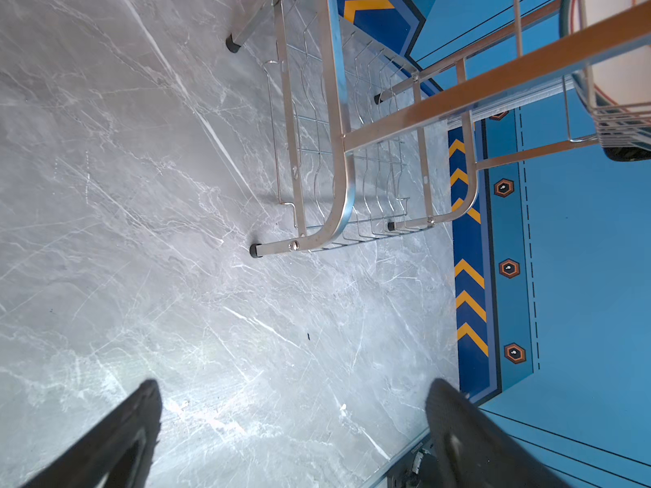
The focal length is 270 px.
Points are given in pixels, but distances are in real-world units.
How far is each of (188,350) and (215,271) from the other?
76 mm

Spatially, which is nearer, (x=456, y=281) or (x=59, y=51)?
(x=59, y=51)

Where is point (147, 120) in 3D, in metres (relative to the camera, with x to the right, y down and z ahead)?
(-0.168, -0.108, 0.238)

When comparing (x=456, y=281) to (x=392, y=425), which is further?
(x=456, y=281)

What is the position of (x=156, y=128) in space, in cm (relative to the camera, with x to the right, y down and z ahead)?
(-16.2, -10.4, 24.4)

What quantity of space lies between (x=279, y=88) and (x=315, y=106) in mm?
69

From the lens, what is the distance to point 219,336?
28.1 cm

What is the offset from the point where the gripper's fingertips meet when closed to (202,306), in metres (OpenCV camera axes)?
(-0.116, 0.010, 0.175)

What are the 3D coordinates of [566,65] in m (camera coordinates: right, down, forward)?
(0.101, -0.071, 0.127)

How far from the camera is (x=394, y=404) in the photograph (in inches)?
20.65

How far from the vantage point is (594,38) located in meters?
0.119

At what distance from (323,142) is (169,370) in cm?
34.1

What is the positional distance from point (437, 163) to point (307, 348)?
57.5cm

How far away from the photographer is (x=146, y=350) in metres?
0.230

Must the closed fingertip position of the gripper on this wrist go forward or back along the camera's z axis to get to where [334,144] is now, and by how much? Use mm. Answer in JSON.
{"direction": "forward", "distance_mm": 118}

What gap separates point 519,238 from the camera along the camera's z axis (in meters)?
0.745

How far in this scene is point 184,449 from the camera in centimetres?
25.0

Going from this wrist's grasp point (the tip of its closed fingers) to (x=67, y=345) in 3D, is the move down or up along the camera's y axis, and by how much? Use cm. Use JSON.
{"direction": "down", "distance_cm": 2.3}

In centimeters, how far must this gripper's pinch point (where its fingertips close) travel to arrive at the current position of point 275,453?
30.2

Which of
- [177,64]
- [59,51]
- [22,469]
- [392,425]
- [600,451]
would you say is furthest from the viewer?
[600,451]

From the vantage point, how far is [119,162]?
0.220 meters

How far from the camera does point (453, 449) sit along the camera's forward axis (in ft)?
0.289

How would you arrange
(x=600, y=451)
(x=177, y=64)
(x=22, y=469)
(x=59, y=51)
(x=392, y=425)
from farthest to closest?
1. (x=600, y=451)
2. (x=392, y=425)
3. (x=177, y=64)
4. (x=59, y=51)
5. (x=22, y=469)

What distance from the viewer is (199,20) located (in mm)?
280

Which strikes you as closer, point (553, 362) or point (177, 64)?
point (177, 64)

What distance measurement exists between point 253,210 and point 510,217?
2.329ft

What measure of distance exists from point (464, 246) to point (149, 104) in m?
0.816
